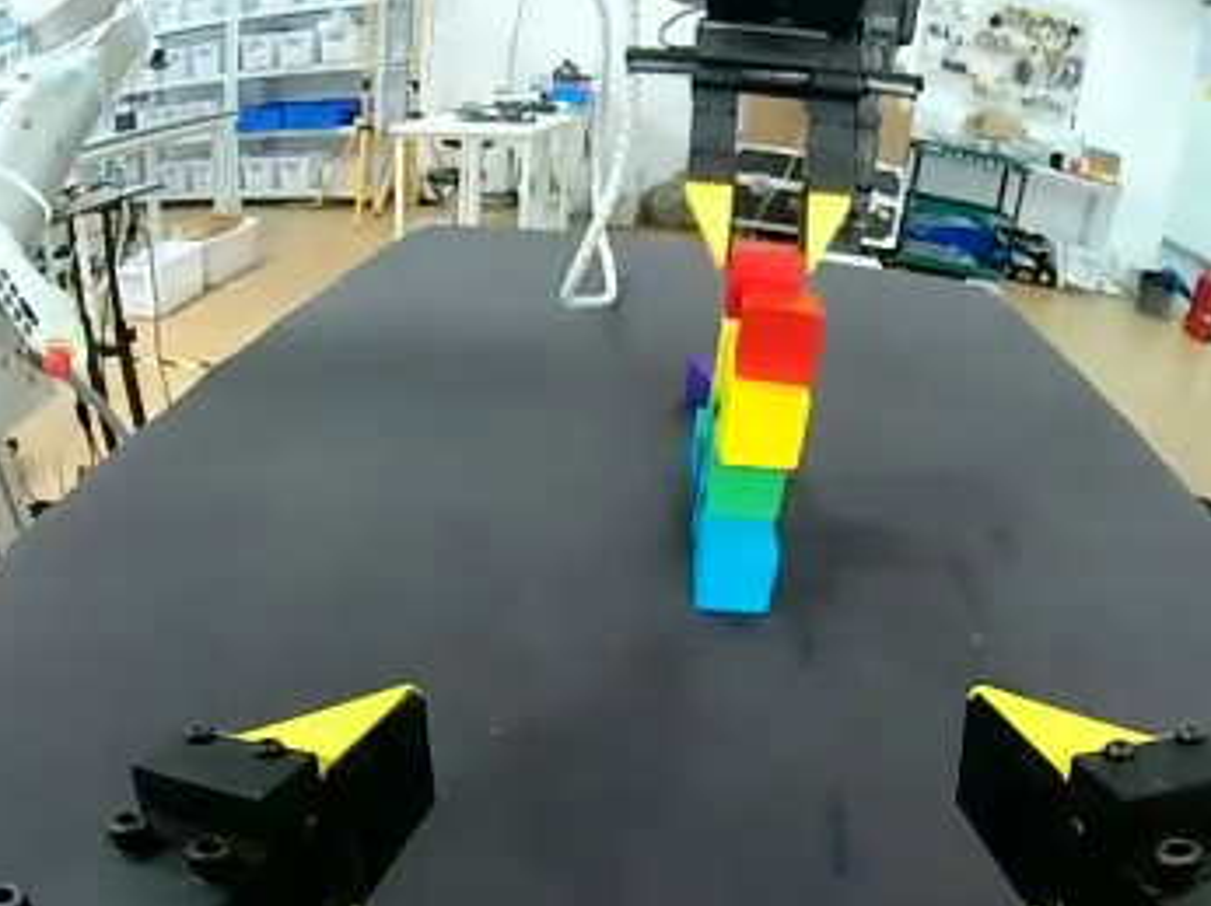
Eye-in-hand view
In reality, the red cube seen at <782, 323> is 3.2 centimetres wide.
